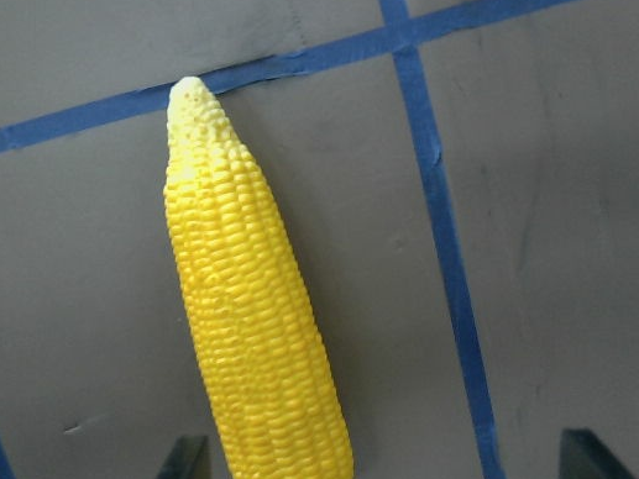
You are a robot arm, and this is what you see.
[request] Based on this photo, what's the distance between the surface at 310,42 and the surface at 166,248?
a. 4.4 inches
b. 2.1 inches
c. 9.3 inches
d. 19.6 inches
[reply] a.
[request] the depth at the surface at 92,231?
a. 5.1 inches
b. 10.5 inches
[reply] b.
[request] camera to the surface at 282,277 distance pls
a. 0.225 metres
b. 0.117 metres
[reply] a.
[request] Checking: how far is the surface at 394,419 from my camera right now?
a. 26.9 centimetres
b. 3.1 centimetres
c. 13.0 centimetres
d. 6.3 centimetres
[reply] a.
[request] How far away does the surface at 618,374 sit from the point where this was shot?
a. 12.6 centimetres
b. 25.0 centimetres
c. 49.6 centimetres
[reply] b.
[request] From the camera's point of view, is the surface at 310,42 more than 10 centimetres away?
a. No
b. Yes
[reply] b.
